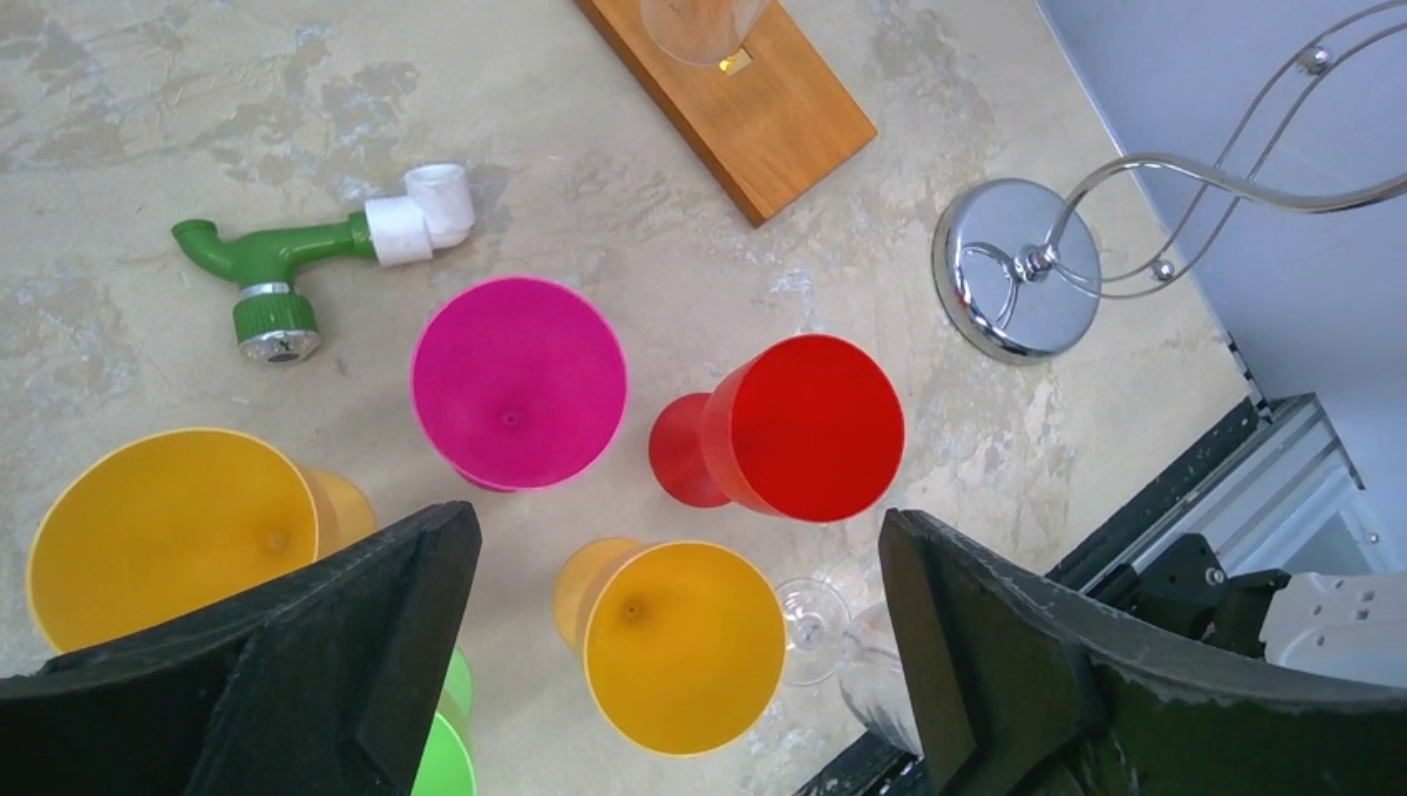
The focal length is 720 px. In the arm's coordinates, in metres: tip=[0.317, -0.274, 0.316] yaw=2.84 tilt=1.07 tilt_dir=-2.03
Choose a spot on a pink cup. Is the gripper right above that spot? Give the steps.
Pink cup: at (520, 390)
Where the gripper would land: (556, 540)
Gap right in the picture ~ -0.028 m
Gap up in the picture ~ 0.075 m
Picture right, in the arm's axes = (cos(yaw), sin(yaw)) = (cos(2.84), sin(2.84)) = (-0.955, 0.297)
Picture up, in the arm's axes = (-sin(yaw), cos(yaw)) = (-0.297, -0.955)
Move = gap right * picture right + gap up * picture up = -0.028 * (-0.955, 0.297) + 0.075 * (-0.297, -0.955) = (0.004, -0.080) m
Goal = tip + move = (0.317, -0.274) + (0.004, -0.080) = (0.321, -0.354) m
Distance to move = sqrt(0.004**2 + (-0.080)**2) = 0.080 m
Lined up (within 0.02 m)? 0.080 >= 0.02, so no
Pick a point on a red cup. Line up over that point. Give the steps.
Red cup: at (778, 443)
Where the gripper would land: (556, 540)
Gap right in the picture ~ 0.108 m
Gap up in the picture ~ 0.051 m
Picture right, in the arm's axes = (cos(yaw), sin(yaw)) = (cos(2.84), sin(2.84)) = (-0.955, 0.297)
Picture up, in the arm's axes = (-sin(yaw), cos(yaw)) = (-0.297, -0.955)
Move = gap right * picture right + gap up * picture up = 0.108 * (-0.955, 0.297) + 0.051 * (-0.297, -0.955) = (-0.118, -0.017) m
Goal = tip + move = (0.317, -0.274) + (-0.118, -0.017) = (0.199, -0.291) m
Distance to move = sqrt((-0.118)**2 + (-0.017)**2) = 0.119 m
Lined up before moving (within 0.02 m)? 0.119 >= 0.02, so no
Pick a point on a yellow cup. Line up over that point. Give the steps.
Yellow cup: at (193, 518)
Where the gripper would land: (556, 540)
Gap right in the picture ~ -0.157 m
Gap up in the picture ~ 0.006 m
Picture right, in the arm's axes = (cos(yaw), sin(yaw)) = (cos(2.84), sin(2.84)) = (-0.955, 0.297)
Picture up, in the arm's axes = (-sin(yaw), cos(yaw)) = (-0.297, -0.955)
Move = gap right * picture right + gap up * picture up = -0.157 * (-0.955, 0.297) + 0.006 * (-0.297, -0.955) = (0.148, -0.052) m
Goal = tip + move = (0.317, -0.274) + (0.148, -0.052) = (0.465, -0.326) m
Distance to move = sqrt(0.148**2 + (-0.052)**2) = 0.157 m
Lined up before moving (within 0.02 m)? 0.157 >= 0.02, so no
